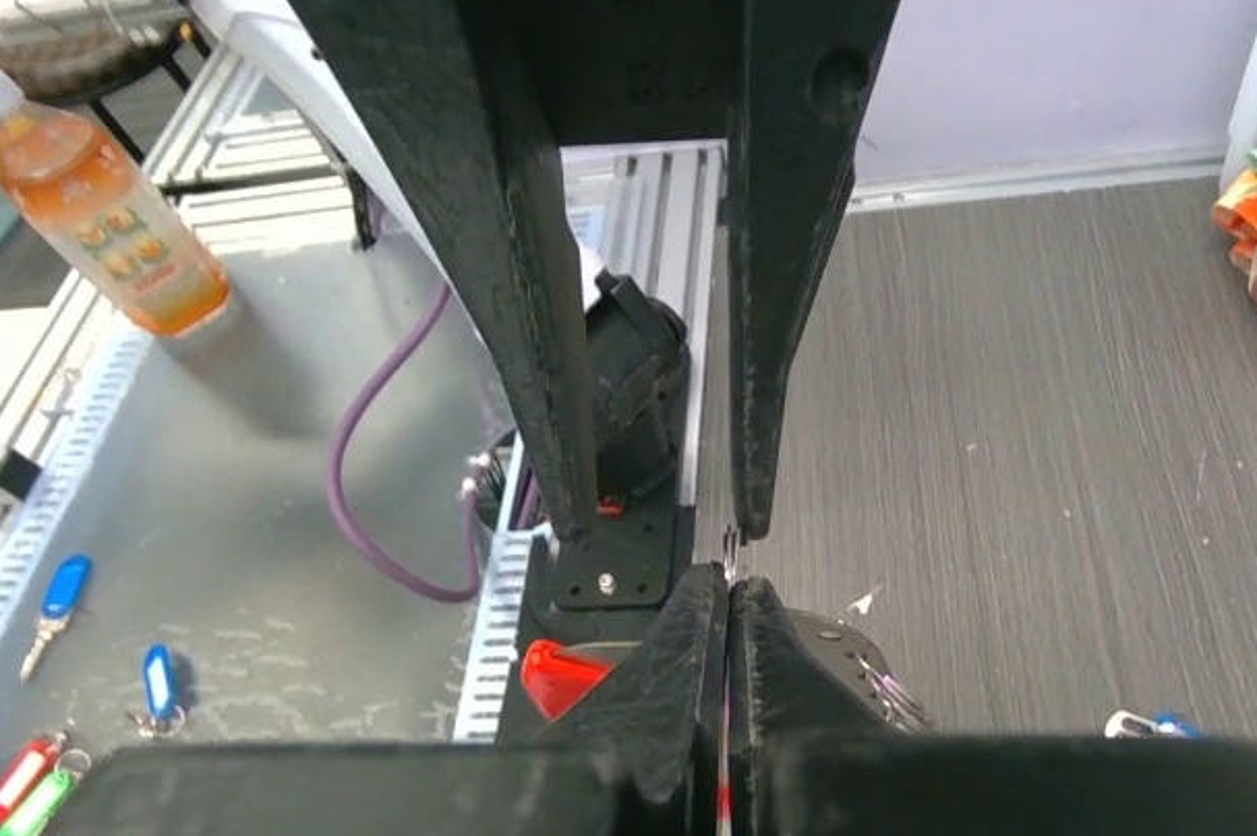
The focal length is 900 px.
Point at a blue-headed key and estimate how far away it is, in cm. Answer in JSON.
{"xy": [71, 572], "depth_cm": 59.4}
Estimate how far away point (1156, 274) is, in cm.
59.3
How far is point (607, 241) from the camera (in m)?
0.697
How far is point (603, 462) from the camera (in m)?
0.514
